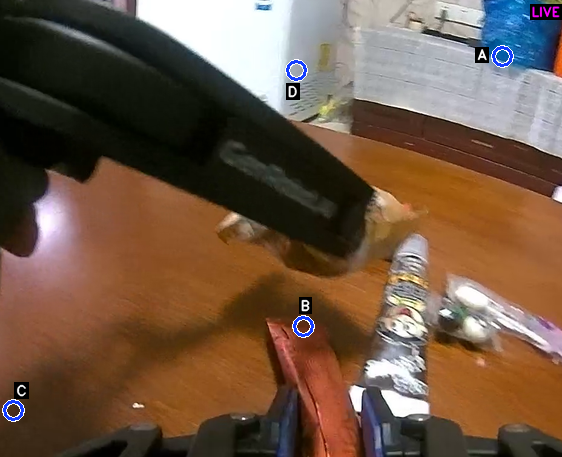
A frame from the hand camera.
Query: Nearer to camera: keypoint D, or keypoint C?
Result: keypoint C
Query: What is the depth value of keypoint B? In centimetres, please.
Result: about 22 centimetres
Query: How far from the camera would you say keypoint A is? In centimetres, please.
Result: about 154 centimetres
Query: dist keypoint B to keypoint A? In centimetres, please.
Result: about 174 centimetres
